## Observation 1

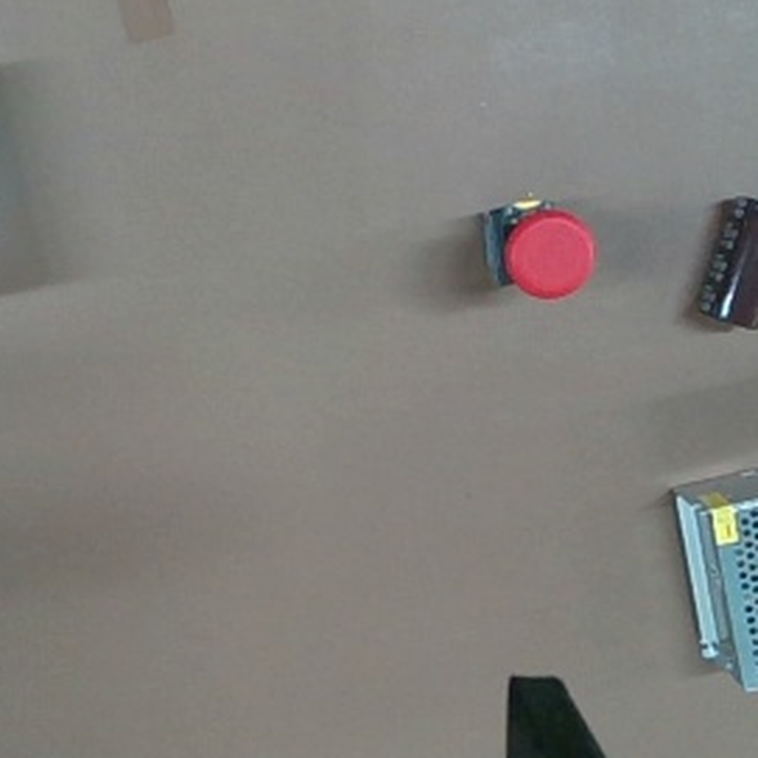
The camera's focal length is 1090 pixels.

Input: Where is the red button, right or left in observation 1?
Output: right
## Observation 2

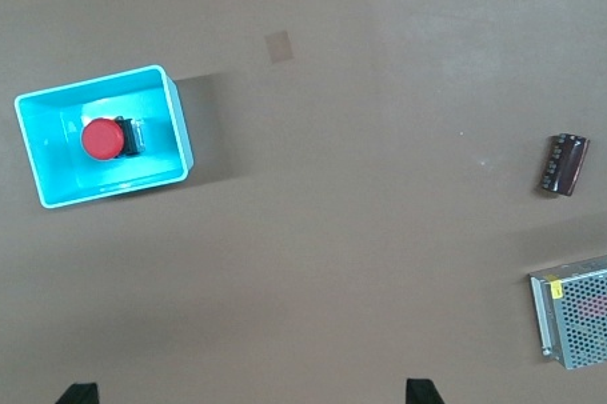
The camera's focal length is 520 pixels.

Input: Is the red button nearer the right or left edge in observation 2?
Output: left
